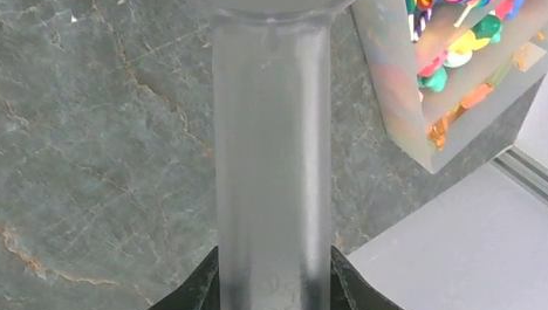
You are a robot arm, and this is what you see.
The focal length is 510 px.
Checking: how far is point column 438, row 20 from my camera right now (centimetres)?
Maybe 34.5cm.
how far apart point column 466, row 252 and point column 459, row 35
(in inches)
Approximately 14.9in.
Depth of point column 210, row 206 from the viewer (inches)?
Around 15.0in.
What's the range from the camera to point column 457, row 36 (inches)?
Around 13.4in.
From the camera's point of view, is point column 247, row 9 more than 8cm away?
Yes.
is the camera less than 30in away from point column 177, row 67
Yes.
